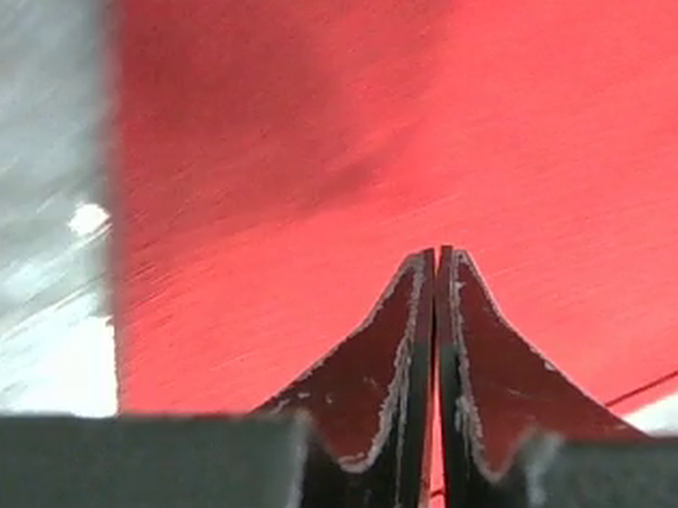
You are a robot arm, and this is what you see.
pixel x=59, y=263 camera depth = 14 cm
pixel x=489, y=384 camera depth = 9 cm
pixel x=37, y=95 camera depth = 12 cm
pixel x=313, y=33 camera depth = 13 cm
